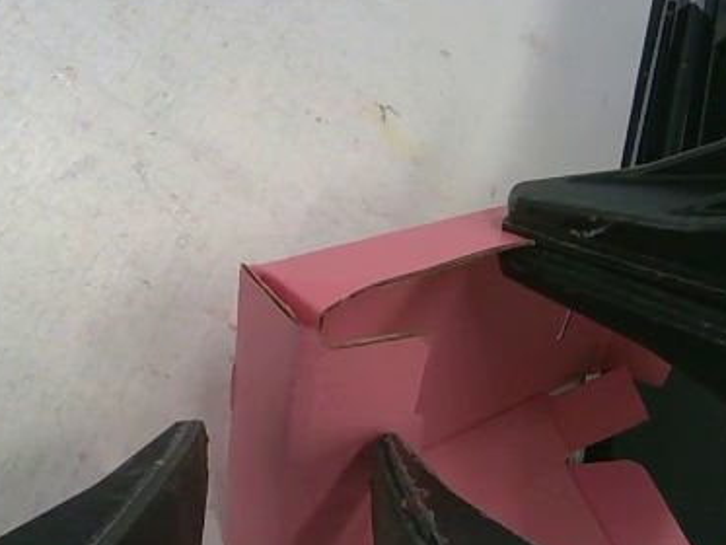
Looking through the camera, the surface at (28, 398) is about 168 millimeters away.
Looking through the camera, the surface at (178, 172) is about 214 millimeters away.
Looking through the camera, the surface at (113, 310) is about 188 millimeters away.
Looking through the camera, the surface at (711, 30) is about 423 millimeters away.
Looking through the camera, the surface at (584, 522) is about 215 millimeters away.
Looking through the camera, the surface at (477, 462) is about 215 millimeters away.
